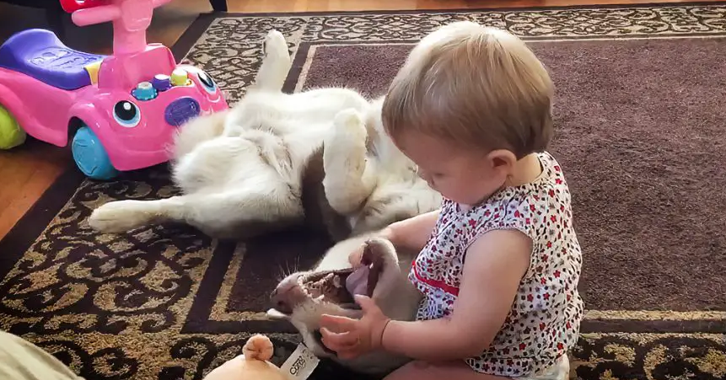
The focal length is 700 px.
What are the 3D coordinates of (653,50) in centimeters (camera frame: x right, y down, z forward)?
(99, -48, 237)

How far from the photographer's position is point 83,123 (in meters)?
1.73

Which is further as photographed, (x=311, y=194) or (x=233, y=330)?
(x=311, y=194)

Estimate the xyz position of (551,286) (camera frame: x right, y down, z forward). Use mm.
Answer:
(239, 123, 885)

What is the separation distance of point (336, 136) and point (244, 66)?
1.17 m

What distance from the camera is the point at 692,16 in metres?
2.73

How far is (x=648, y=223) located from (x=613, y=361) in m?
0.44

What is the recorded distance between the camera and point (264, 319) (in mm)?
1215

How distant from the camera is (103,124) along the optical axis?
1.64m

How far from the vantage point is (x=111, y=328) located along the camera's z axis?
1214 mm

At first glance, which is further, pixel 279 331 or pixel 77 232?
pixel 77 232

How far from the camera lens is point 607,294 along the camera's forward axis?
1.23 metres

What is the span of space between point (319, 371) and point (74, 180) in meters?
0.95

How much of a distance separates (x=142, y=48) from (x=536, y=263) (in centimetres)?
122

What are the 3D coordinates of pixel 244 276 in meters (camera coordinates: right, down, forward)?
(-0.22, 0.16, 1.34)

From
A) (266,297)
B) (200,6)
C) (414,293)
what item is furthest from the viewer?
(200,6)

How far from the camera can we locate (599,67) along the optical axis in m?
2.24

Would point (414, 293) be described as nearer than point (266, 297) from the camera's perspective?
Yes

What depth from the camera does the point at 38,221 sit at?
5.13 feet

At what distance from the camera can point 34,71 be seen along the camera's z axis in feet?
5.89

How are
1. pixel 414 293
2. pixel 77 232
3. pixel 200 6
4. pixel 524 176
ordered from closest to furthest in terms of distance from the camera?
pixel 524 176 < pixel 414 293 < pixel 77 232 < pixel 200 6

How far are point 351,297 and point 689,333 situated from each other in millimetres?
565

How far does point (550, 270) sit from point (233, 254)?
721 millimetres
